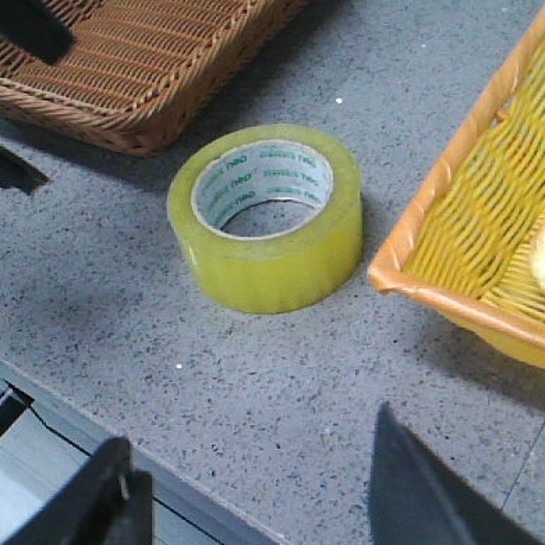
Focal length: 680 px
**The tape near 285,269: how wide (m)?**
My estimate is 0.105 meters.

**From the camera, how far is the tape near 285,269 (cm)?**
Somewhere near 36.5 centimeters.

